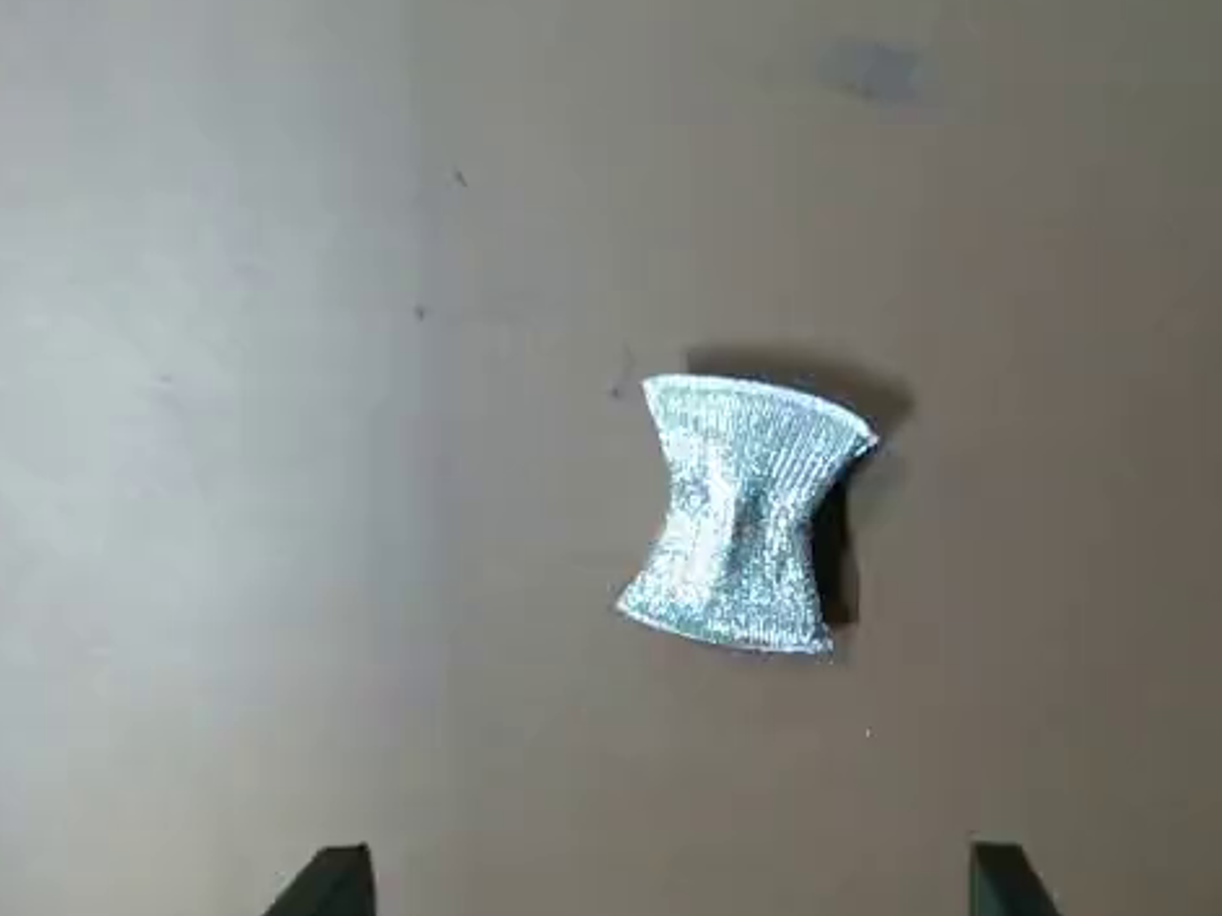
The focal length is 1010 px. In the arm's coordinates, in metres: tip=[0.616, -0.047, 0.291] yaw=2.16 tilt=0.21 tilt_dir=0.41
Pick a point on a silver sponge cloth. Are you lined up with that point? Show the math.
Silver sponge cloth: at (743, 520)
Going straight down, the gripper lands at: (739, 435)
Error right in the image ≈ 0.001 m
Error up in the image ≈ -0.037 m
Image right, in the arm's axes = (cos(yaw), sin(yaw)) = (cos(2.16), sin(2.16)) = (-0.556, 0.831)
Image up, in the arm's axes = (-sin(yaw), cos(yaw)) = (-0.831, -0.556)
Move = error right × image right + error up × image up = 0.001 × (-0.556, 0.831) + (-0.037) × (-0.831, -0.556) = (0.030, 0.021) m
Goal = tip + move = (0.616, -0.047) + (0.030, 0.021) = (0.646, -0.026) m
Length of the move = √(0.030² + 0.021²) = 0.037 m
Lined up (within 0.02 m)? 0.037 ≥ 0.02, so no
